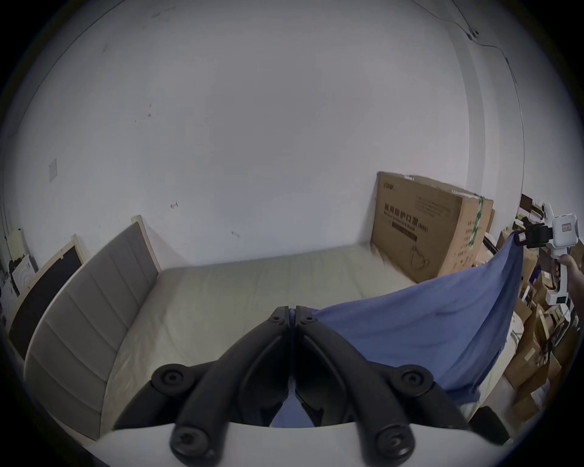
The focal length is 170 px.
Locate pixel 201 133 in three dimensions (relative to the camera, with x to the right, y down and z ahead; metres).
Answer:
(-0.464, -0.517, 0.708)

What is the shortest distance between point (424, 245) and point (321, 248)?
0.631 m

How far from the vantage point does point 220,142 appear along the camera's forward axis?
2.471 feet

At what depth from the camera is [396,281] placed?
2.542ft

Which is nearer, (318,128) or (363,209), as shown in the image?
(318,128)

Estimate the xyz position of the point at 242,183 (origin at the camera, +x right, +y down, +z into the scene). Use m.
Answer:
(-0.263, -0.270, 0.868)

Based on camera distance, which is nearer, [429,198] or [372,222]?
[429,198]

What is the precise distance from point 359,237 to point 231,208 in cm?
87.2

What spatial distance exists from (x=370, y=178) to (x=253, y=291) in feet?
3.129

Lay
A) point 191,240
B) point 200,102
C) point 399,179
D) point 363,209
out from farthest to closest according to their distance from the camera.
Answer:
point 363,209 > point 191,240 > point 399,179 > point 200,102

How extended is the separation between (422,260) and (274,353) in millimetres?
936

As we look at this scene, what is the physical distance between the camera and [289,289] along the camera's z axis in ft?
2.571

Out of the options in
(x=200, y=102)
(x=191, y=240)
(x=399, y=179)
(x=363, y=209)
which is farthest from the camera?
(x=363, y=209)

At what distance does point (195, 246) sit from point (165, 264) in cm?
28.5

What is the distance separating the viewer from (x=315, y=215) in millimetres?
1028

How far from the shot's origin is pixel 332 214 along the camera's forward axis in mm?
1049

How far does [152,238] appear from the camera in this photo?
2.811ft

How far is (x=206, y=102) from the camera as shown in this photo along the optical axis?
2.096 ft

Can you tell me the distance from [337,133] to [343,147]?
9.1cm

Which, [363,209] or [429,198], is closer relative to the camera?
[429,198]

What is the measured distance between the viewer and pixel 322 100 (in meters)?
0.753

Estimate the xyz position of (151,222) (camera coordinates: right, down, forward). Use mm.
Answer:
(-850, -74, 819)

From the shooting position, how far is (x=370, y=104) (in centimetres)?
79.5
